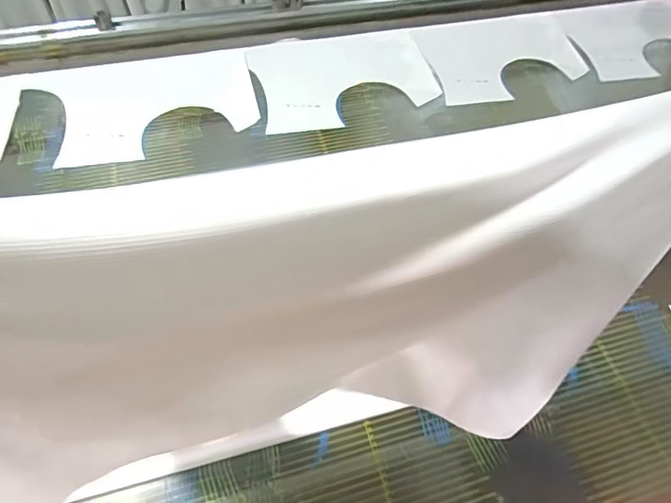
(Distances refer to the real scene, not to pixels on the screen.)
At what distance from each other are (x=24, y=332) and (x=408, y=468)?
50.4 centimetres

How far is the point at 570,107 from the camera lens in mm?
1150

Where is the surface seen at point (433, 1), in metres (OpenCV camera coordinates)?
(0.266, -0.679, 1.298)

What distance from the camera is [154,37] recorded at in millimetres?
1192

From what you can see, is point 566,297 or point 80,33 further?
point 80,33

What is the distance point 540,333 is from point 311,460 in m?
0.36

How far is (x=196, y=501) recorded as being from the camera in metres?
0.61

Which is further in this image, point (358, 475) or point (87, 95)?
point (87, 95)

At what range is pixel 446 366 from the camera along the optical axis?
49.1 cm

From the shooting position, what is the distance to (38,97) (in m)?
1.05

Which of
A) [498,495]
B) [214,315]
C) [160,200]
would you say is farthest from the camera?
[498,495]

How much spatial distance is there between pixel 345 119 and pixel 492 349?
692mm

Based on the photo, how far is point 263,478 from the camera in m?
0.62

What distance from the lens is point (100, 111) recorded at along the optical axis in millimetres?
1015

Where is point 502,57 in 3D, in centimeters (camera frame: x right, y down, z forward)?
(41.4, -48.2, 118.5)

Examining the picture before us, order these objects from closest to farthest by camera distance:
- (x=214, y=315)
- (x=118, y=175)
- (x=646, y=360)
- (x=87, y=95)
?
(x=214, y=315) → (x=646, y=360) → (x=118, y=175) → (x=87, y=95)

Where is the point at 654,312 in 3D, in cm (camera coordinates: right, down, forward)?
(53.1, 10.2, 79.6)

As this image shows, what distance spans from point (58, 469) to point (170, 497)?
8.46 inches

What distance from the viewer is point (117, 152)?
0.95 meters

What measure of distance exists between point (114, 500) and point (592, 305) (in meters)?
0.59

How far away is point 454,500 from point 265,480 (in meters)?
0.25

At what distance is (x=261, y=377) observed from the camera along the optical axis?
466mm

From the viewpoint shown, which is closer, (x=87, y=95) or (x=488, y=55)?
(x=87, y=95)
